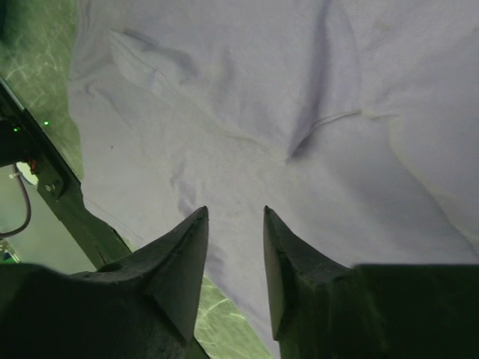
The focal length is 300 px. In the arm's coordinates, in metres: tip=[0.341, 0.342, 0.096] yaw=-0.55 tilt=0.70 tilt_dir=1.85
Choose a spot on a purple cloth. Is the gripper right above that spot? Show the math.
Purple cloth: pixel (247, 112)
Where the gripper would land: (298, 164)
Offset right in the image ≈ -0.029 m
Offset up in the image ≈ 0.037 m
Image right, in the arm's axes = (cos(yaw), sin(yaw)) = (cos(-0.55), sin(-0.55)) = (0.853, -0.523)
Image up, in the arm's axes = (-sin(yaw), cos(yaw)) = (0.523, 0.853)
Move = offset right · image right + offset up · image up = -0.029 · (0.853, -0.523) + 0.037 · (0.523, 0.853) = (-0.005, 0.047) m
Target = tip + move = (0.341, 0.342) + (-0.005, 0.047) = (0.336, 0.389) m
Length of the move = √((-0.005)² + 0.047²) = 0.047 m
Lined up (within 0.02 m)? 0.047 ≥ 0.02, so no
